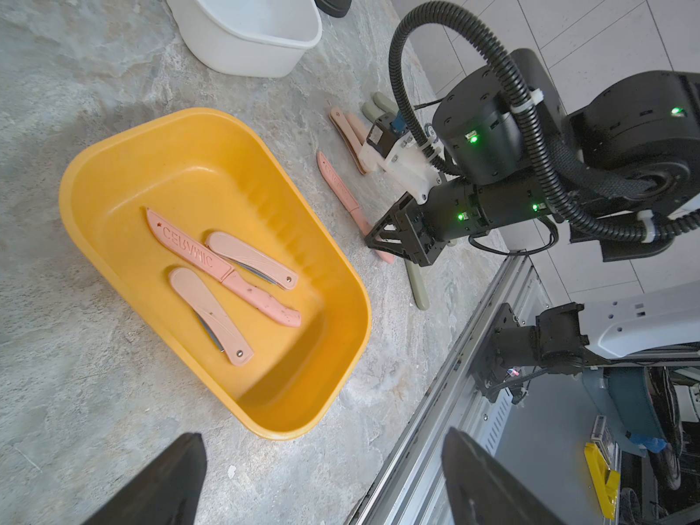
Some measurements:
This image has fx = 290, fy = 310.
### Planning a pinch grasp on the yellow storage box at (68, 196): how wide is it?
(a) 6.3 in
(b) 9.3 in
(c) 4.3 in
a

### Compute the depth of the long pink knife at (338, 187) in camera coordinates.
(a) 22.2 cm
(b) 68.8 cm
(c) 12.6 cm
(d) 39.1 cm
d

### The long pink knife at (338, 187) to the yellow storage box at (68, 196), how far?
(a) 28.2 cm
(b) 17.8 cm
a

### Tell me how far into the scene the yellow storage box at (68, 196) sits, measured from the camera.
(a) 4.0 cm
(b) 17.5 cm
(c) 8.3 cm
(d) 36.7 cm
b

